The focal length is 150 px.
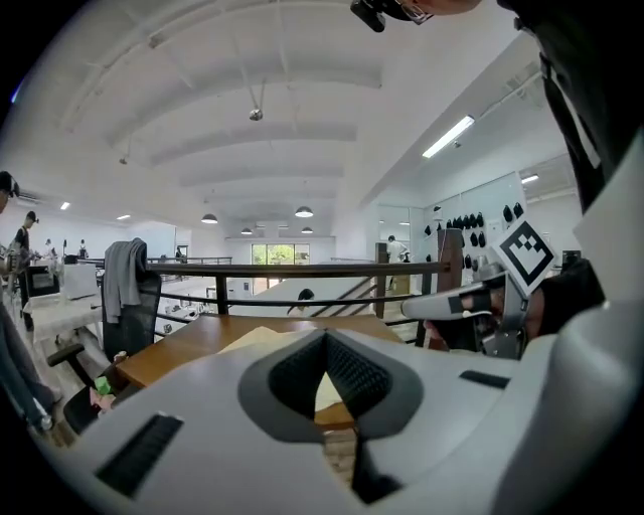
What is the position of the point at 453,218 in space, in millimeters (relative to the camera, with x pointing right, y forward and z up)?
(2754, 2504, 772)

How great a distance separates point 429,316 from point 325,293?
7.403ft

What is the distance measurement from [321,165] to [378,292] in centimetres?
339.5

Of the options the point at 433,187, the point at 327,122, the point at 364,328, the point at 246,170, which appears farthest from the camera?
the point at 246,170

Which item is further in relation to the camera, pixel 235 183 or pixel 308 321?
pixel 235 183

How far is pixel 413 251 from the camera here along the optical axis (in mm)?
3531

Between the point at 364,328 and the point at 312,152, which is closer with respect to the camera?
the point at 364,328

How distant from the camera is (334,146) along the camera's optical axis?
298.6 centimetres

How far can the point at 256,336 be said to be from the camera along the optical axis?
534 mm

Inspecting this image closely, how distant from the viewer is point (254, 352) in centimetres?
6.8

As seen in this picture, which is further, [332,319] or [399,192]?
[399,192]

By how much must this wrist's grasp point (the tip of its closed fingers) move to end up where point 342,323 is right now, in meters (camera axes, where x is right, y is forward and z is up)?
(0.099, 0.601, -0.286)

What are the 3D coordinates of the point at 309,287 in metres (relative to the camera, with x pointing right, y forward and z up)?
(-0.187, 2.338, -0.499)

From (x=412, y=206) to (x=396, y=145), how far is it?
250.0cm

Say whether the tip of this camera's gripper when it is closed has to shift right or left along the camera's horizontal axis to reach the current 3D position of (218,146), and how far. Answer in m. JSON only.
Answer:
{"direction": "left", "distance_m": 2.262}

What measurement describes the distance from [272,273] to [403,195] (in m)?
3.850

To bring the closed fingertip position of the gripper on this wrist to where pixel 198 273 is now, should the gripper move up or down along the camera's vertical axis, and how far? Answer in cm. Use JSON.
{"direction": "down", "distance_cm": 5.8}

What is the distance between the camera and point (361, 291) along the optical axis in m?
2.342

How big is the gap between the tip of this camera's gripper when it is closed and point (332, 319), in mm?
719

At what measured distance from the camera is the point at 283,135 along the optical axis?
256.2cm

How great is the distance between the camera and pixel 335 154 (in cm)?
324.5

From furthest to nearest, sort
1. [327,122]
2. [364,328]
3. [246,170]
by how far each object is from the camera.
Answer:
[246,170] → [327,122] → [364,328]

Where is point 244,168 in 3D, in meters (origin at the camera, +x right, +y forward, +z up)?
(-2.051, 3.418, 2.322)

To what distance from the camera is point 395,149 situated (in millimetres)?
1475

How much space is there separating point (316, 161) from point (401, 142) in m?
2.624

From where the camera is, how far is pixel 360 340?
8.5cm

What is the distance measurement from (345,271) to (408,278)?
10.955ft
